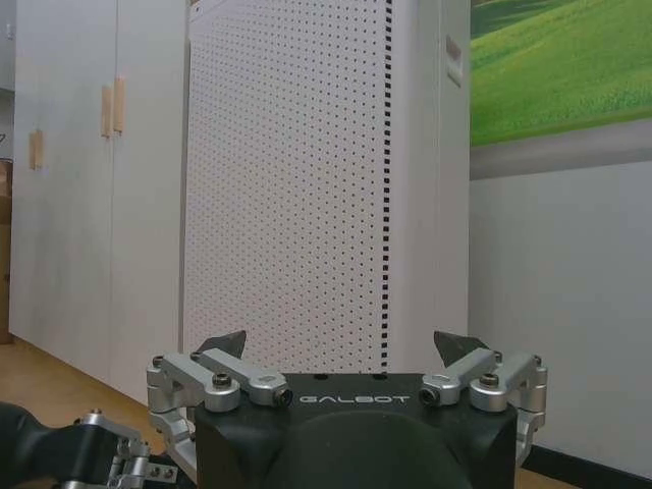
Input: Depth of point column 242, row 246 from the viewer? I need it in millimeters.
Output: Roughly 776 millimetres.
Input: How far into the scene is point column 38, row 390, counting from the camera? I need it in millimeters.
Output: Roughly 1405 millimetres.
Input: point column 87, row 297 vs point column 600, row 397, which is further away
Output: Point column 87, row 297.
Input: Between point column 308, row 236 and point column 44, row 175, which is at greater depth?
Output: Point column 44, row 175.
